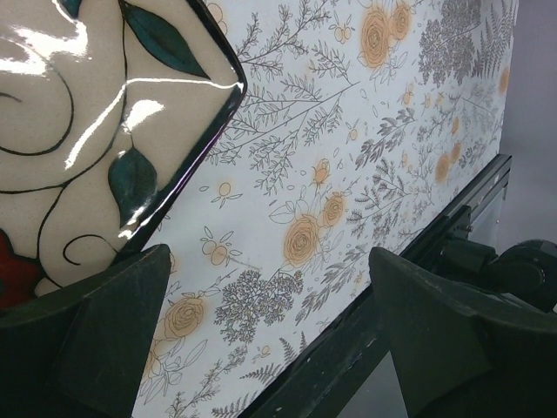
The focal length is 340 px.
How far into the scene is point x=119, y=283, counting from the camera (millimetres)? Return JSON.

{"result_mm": 102}

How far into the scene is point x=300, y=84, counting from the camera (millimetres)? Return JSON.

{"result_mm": 227}

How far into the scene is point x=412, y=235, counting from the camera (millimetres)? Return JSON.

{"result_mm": 413}

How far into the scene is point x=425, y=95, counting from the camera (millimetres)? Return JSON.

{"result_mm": 351}

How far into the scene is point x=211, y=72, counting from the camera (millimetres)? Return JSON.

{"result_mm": 141}

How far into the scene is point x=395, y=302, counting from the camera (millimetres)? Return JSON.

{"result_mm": 118}

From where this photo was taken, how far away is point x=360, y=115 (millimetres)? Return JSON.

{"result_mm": 281}

